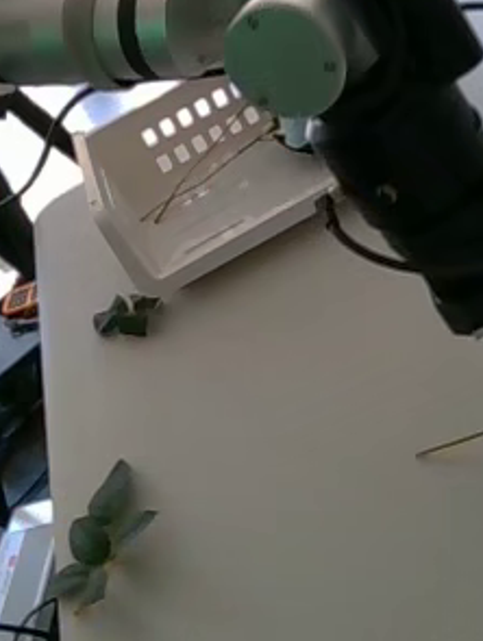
Q: Which one is closer up, the spot at (11, 524) or the spot at (403, 422)?
A) the spot at (11, 524)
B) the spot at (403, 422)
A: B)
Q: Give the depth of the spot at (233, 483) relative to the camera.
A) 10.5 centimeters
B) 19.6 centimeters
C) 36.4 centimeters
D) 67.8 centimeters
A: D)
Q: Pick the farther one: the spot at (11, 635) or the spot at (20, 411).
A) the spot at (20, 411)
B) the spot at (11, 635)
A: A)
